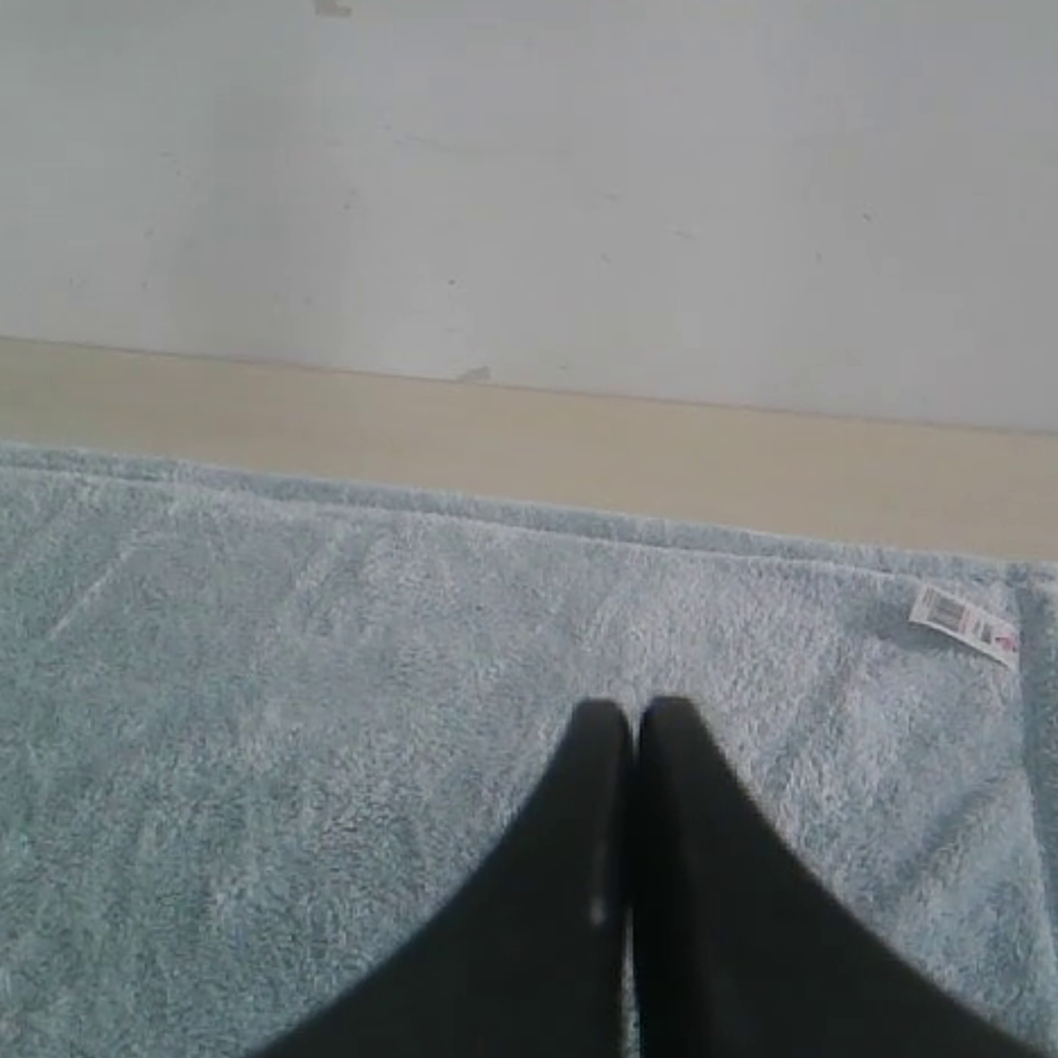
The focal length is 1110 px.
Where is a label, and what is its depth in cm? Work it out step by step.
Location: (968, 622)
Edges: (913, 599), (1016, 646)
Size in pixels = sqrt((1016 - 913)^2 + (646 - 599)^2) = 113 px
Physical size ≈ 4.6 cm
Distance = focal length * physical size / size in pixels = 1110 * 4.6 / 113 = 45.2 cm
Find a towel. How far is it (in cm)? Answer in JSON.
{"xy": [263, 733], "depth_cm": 41.5}
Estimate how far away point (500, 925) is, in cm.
7.4
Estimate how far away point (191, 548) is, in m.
0.53
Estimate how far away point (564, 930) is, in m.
0.07
